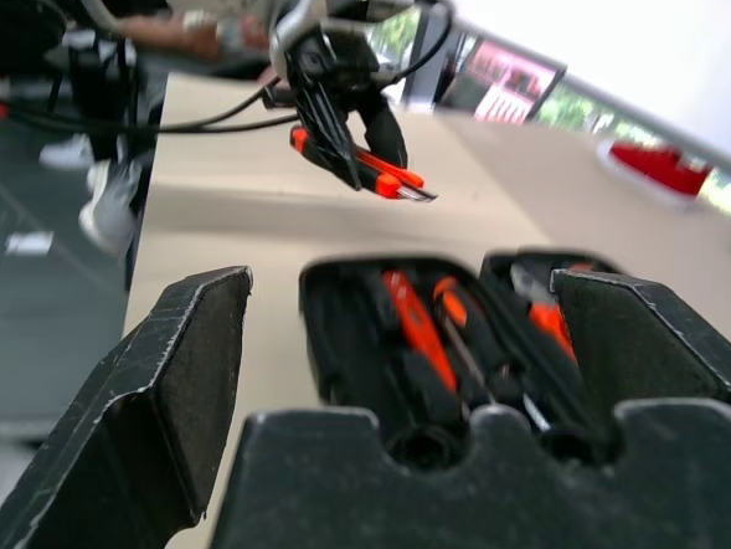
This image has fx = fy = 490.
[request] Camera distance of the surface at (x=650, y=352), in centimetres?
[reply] 6.9 cm
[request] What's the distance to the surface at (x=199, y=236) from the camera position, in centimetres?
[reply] 37.9 cm
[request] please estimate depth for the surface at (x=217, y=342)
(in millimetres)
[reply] 78 mm
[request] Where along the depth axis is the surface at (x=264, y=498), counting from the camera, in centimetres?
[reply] 4.3 cm
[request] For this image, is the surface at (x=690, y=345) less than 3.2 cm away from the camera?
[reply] No
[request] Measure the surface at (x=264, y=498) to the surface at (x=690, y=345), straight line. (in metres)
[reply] 0.055 m
